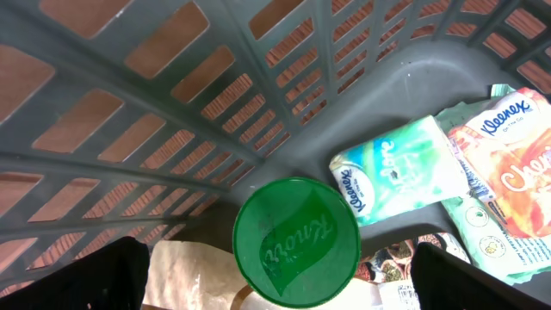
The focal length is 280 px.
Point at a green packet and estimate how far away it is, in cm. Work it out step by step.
Location: (397, 173)
Endpoints: (382, 135), (413, 209)
Span in the image = sqrt((413 - 382)^2 + (209 - 135)^2) = 80 px
Physical span: about 5.1 cm
Depth = focal length * physical span / span in the image = 280 * 5.1 / 80 = 17.9 cm
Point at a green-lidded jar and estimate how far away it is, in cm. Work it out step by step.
Location: (295, 229)
Endpoints: (233, 242), (359, 242)
Span in the image = 359 - 233 = 126 px
Physical span: about 6.5 cm
Depth = focal length * physical span / span in the image = 280 * 6.5 / 126 = 14.4 cm
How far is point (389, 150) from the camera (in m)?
0.18
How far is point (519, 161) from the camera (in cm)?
15.3
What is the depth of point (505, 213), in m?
0.16
